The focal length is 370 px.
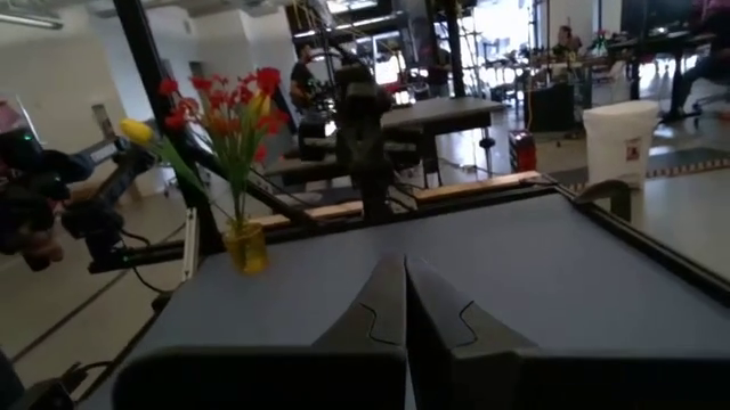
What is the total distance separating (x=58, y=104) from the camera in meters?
4.157

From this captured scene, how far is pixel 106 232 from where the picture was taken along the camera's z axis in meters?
0.792

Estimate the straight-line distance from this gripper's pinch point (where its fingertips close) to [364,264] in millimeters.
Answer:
519

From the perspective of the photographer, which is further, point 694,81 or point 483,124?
point 694,81

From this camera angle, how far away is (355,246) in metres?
0.696

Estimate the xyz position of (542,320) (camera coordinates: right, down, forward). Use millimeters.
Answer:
(198, 131, 421)

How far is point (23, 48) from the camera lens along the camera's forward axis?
394.6 cm

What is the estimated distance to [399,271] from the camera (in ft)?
0.303

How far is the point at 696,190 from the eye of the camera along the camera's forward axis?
2493 mm

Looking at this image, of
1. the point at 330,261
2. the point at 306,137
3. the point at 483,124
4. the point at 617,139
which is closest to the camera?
the point at 306,137

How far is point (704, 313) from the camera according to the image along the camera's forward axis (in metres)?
0.386

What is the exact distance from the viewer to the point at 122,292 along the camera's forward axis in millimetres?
2605

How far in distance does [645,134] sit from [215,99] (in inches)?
115.75

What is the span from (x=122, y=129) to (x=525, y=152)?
3.238 m

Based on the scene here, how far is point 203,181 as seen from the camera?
742 millimetres

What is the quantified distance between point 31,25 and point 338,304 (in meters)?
5.387

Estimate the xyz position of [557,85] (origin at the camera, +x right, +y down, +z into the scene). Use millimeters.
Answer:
(2198, -1402, 4289)

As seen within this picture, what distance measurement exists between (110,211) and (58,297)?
2.572 meters

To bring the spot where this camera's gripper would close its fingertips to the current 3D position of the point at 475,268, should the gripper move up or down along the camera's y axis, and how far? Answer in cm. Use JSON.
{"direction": "down", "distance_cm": 7.3}

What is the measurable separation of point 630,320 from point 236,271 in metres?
0.602

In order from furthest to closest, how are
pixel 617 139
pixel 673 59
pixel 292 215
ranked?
pixel 673 59 > pixel 617 139 > pixel 292 215

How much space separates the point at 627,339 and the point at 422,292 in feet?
1.320

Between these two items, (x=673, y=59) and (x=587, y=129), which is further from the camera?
(x=673, y=59)

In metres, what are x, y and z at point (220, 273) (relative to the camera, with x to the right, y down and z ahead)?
(-0.276, 0.127, 0.692)

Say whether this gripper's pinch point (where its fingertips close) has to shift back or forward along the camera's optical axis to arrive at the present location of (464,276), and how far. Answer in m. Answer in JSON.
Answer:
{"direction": "forward", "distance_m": 0.424}

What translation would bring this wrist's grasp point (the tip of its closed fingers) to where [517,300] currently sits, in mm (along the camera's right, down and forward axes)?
(176, 99, 354)

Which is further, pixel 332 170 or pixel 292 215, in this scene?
pixel 292 215
